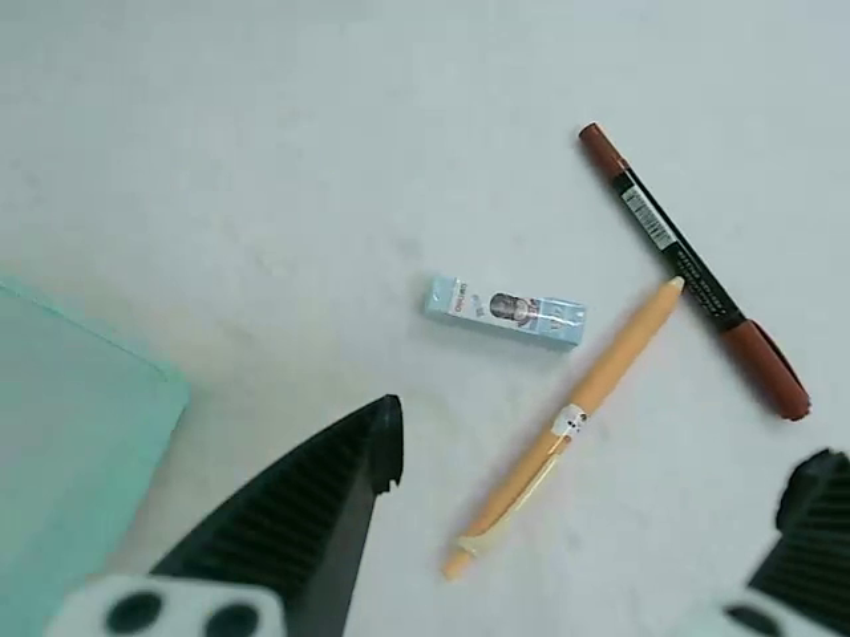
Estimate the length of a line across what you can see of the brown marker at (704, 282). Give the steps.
Real size ≈ 13.0 cm
Edge pixels: (590, 123), (801, 417)
Size in the image = √((801 - 590)² + (417 - 123)²) = 362 px
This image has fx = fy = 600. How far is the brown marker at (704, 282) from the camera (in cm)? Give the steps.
Distance from the camera = focal length · real size / size in the image = 600 · 13.0 / 362 = 21.5 cm
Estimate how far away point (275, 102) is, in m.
0.240
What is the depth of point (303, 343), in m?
0.219
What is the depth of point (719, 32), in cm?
24.4
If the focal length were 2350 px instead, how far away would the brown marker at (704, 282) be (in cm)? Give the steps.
Distance from the camera = focal length · real size / size in the image = 2350 · 13.0 / 362 = 84.4 cm
